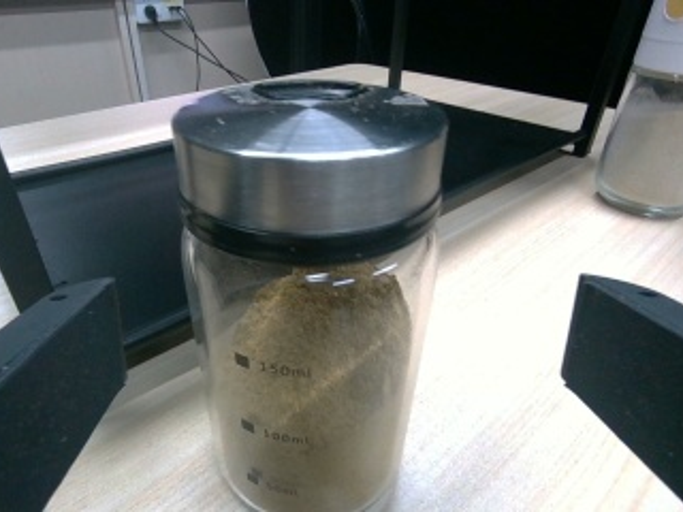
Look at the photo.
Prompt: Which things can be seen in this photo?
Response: A glass container of brown powder with a metal lid, another glass container with a white top, black gripper jaws, a black frame, a light wooden surface, and cables by a wall.

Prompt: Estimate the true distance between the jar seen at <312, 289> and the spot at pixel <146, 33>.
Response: 165.1 cm

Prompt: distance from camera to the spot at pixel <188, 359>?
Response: 17.2 cm

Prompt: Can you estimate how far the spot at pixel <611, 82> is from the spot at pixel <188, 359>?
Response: 32.2 cm

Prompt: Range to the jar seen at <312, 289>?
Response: 8.6 cm

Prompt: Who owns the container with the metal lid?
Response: The photo can't show who owns it.

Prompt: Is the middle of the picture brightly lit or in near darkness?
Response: Brightly lit

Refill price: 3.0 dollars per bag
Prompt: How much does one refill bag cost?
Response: 3.0 dollars

